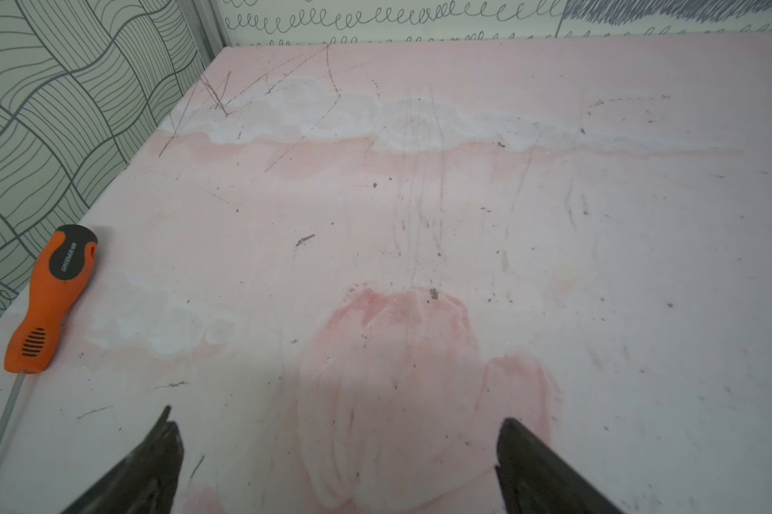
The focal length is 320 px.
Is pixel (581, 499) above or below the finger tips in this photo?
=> Below
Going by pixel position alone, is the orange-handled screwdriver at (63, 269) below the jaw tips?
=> No
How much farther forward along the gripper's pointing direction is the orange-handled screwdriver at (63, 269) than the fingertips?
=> 10.2 cm
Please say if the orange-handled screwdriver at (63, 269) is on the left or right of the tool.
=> Left
